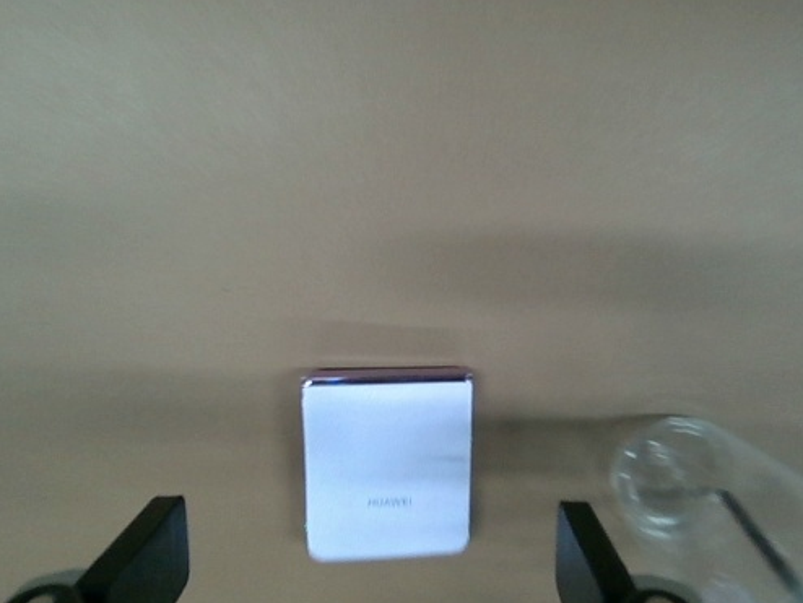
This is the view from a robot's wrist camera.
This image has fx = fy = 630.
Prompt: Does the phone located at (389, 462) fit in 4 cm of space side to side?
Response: no

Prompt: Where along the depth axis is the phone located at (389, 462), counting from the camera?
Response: 28.2 cm

